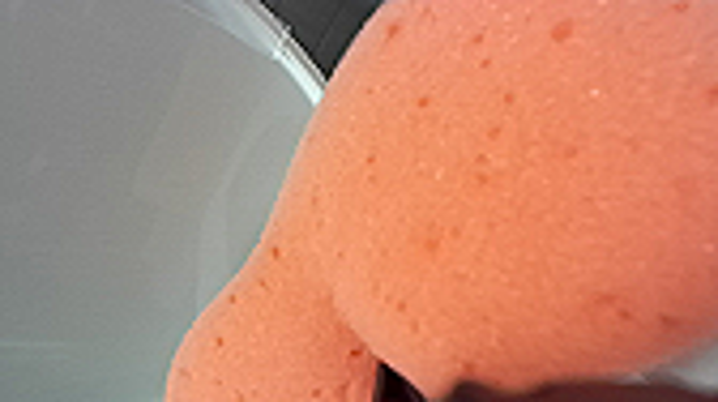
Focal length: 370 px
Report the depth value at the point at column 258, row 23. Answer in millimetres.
The camera is 225 millimetres from the point at column 258, row 23.
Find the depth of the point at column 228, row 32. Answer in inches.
Estimated at 8.9 inches.
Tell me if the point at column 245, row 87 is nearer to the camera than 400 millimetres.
yep
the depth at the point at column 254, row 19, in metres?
It's roughly 0.224 metres from the lens.
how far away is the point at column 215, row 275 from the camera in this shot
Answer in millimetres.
Roughly 288 millimetres from the viewpoint.
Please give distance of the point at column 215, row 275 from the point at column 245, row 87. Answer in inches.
~5.6 inches
